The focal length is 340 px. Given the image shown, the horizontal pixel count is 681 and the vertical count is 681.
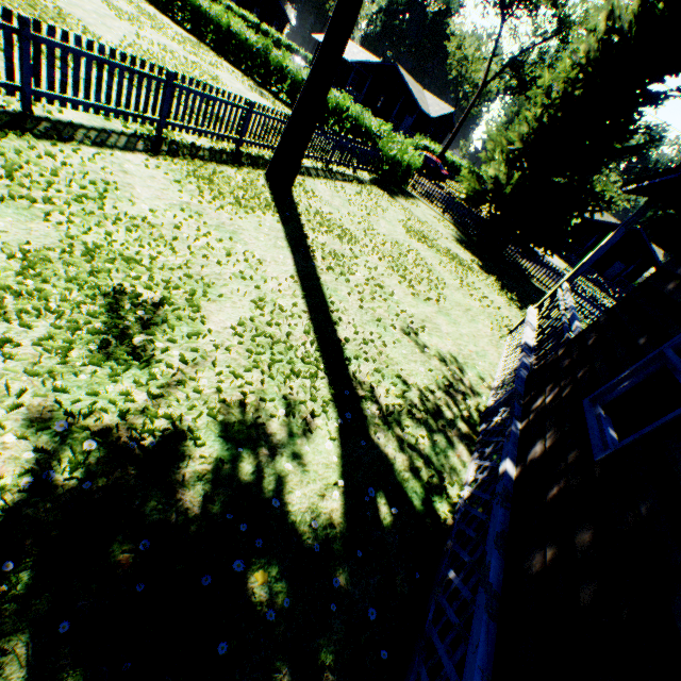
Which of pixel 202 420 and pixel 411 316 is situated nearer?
pixel 202 420

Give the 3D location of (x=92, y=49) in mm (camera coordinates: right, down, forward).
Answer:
(-4447, -5208, 6094)

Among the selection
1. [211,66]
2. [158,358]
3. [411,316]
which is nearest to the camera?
[158,358]

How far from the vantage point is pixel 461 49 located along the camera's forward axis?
72.4 meters

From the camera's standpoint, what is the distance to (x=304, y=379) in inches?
181

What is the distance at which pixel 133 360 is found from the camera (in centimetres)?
356

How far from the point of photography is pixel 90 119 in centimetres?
694

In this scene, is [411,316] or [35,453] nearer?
[35,453]

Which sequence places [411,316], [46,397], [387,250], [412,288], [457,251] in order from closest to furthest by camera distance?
[46,397] → [411,316] → [412,288] → [387,250] → [457,251]

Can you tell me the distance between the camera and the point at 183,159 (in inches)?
301

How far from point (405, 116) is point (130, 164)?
49.0m

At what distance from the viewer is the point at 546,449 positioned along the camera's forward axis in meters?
3.39

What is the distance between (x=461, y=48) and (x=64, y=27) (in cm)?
8517

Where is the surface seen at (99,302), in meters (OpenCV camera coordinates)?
(-2.73, -0.43, 3.86)

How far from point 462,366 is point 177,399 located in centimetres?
569

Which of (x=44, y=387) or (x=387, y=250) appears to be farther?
(x=387, y=250)

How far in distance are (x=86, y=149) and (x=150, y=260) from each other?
317cm

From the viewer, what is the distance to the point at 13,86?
5.63 m

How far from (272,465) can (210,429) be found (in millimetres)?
732

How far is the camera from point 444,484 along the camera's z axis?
4.45 meters

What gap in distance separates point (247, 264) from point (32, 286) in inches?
117

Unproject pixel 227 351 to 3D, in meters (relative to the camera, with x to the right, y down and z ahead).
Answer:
(-1.40, 0.14, 4.20)

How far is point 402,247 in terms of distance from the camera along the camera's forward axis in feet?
37.6
